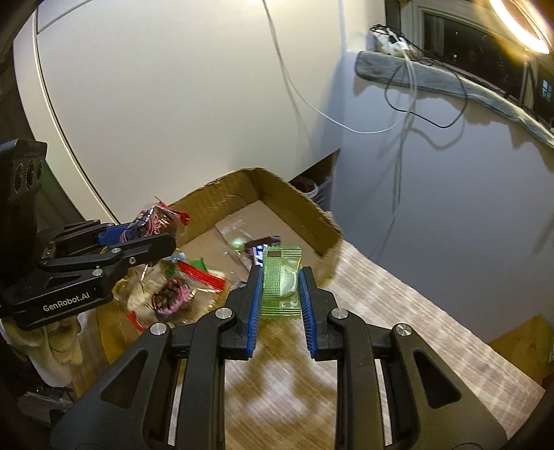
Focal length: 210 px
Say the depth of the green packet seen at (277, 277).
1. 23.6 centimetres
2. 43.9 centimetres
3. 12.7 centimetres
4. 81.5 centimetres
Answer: 3
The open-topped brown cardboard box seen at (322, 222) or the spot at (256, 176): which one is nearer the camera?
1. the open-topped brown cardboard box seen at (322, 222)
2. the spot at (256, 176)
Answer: 1
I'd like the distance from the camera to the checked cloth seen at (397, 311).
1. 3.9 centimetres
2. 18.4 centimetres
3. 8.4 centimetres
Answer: 2
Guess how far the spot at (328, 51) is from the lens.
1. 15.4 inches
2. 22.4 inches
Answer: 1
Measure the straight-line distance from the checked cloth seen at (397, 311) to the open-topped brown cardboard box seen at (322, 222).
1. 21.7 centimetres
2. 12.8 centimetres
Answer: 2
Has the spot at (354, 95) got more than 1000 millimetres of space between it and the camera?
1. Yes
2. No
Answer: 2
